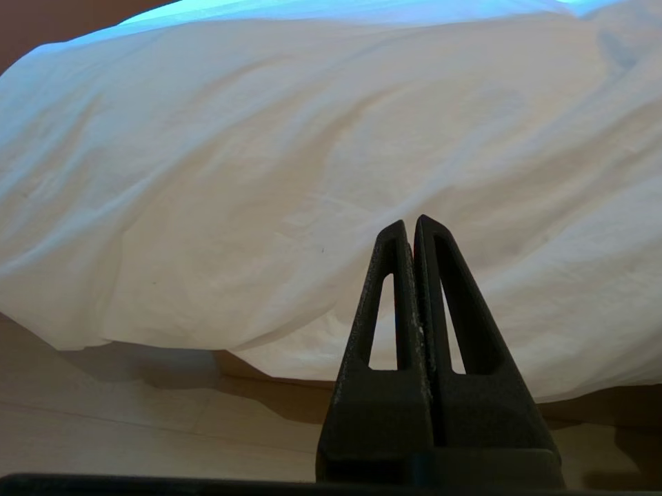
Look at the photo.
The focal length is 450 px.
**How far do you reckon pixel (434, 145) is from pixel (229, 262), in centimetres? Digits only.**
25.9

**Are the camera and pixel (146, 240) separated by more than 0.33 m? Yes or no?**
yes

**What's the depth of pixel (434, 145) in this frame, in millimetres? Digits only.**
443

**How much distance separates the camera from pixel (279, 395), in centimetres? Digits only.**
86.6

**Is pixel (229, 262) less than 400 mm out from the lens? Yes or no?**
no

